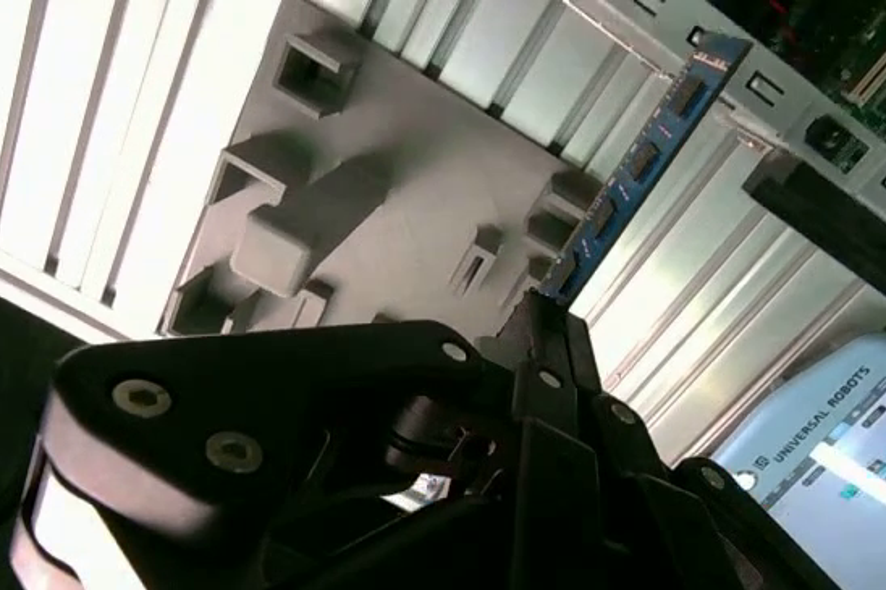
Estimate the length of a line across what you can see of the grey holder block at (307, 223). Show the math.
Real size ≈ 2.8 cm
Edges: (283, 201), (334, 249)
Size in pixels = √((334 - 283)² + (249 - 201)²) = 70 px
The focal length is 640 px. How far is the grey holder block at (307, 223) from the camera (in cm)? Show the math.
Depth = focal length × real size / size in pixels = 640 × 2.8 / 70 = 25.6 cm
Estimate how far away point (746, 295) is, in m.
0.394
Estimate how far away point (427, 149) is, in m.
0.362
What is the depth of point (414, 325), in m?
0.117
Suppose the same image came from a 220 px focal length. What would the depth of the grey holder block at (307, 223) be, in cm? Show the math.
Depth = focal length × real size / size in pixels = 220 × 2.8 / 70 = 8.8 cm
